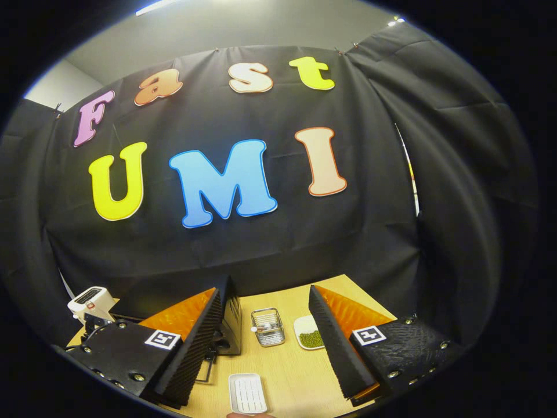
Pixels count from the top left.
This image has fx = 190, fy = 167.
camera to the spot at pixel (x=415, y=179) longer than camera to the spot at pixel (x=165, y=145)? Yes
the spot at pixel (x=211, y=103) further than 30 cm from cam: Yes
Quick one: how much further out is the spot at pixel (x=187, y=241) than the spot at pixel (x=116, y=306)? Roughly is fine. Around 30 cm
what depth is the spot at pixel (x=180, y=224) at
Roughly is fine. Around 57 cm
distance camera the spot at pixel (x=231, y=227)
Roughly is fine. Around 62 cm
